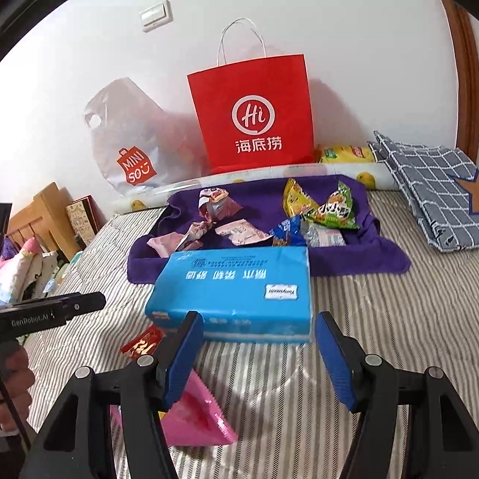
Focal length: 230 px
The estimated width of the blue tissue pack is 4 in.
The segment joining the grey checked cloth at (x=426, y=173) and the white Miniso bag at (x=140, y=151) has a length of 24 in.
